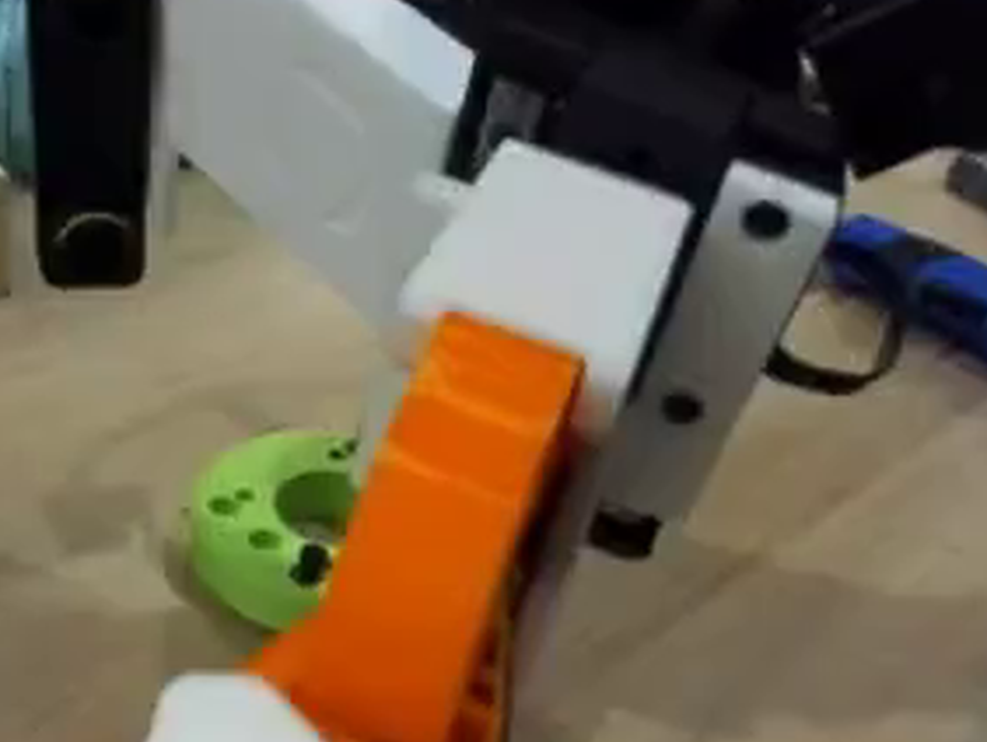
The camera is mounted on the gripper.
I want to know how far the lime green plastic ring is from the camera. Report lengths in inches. ~15.6 inches
